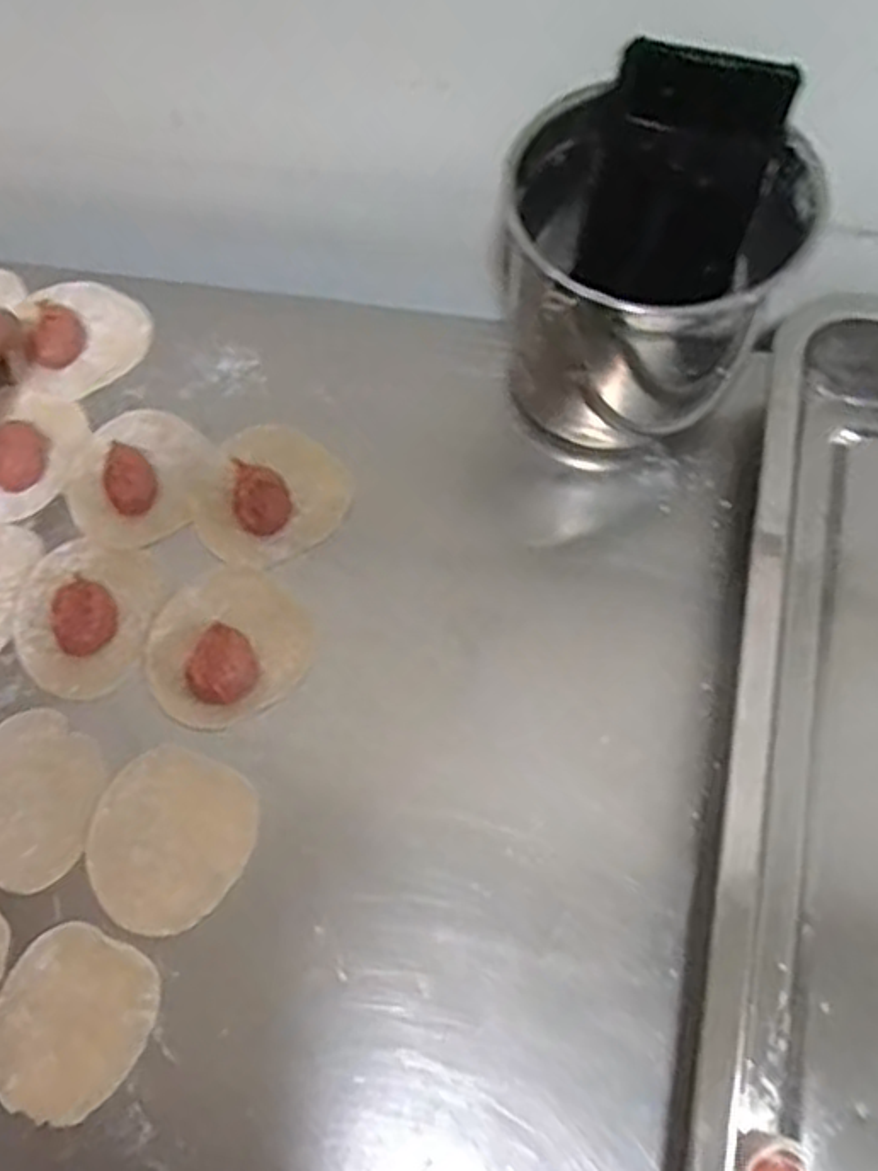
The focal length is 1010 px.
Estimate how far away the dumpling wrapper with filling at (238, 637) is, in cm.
51.2
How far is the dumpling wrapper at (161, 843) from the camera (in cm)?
47.5
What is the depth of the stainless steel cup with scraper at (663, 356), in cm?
49.6
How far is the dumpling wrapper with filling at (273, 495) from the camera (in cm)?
53.6
